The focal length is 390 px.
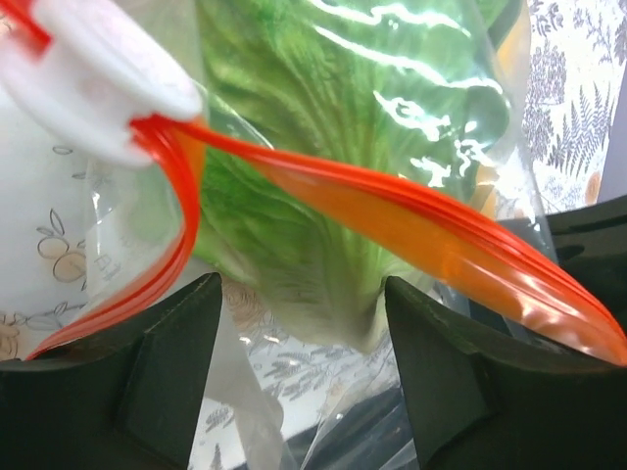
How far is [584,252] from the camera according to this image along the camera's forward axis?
0.418 feet

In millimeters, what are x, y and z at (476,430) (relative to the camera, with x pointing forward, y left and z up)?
(71, -32, -36)

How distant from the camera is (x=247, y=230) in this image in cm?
14.9

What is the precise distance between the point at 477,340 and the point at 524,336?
0.082 m

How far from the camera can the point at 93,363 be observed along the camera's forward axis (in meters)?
0.065

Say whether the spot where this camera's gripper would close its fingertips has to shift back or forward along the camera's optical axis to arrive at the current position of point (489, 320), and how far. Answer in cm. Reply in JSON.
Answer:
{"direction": "forward", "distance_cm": 2.4}

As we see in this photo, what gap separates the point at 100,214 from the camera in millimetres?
152

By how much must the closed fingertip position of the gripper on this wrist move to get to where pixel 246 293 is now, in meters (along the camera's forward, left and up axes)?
(0.052, 0.030, -0.011)

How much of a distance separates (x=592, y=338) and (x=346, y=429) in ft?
0.661

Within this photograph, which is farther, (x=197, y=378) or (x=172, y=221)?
(x=172, y=221)

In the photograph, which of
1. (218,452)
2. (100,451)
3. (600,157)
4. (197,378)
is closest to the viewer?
(100,451)

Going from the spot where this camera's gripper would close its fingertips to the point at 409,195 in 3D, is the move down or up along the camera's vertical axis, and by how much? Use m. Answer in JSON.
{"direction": "up", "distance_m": 0.031}

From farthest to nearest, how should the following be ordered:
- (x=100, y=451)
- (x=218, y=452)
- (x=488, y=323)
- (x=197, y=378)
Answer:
(x=218, y=452)
(x=488, y=323)
(x=197, y=378)
(x=100, y=451)

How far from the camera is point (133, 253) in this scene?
162 millimetres

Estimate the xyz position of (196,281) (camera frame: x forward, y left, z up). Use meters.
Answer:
(0.134, 0.038, -0.015)

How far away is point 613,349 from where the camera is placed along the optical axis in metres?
0.120

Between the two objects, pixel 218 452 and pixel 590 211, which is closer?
pixel 590 211

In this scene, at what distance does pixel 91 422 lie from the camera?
0.062 metres

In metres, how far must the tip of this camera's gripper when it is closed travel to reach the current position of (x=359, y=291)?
0.026

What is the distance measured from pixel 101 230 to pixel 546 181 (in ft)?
1.295

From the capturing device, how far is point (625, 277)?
0.118 m

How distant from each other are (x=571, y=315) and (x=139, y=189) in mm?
161

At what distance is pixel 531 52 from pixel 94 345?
1.204ft

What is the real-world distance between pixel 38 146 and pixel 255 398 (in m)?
0.165

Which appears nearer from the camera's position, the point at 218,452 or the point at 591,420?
the point at 591,420

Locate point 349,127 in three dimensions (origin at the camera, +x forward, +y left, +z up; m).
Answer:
(0.133, -0.015, 0.038)

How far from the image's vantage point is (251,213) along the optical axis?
0.475 ft
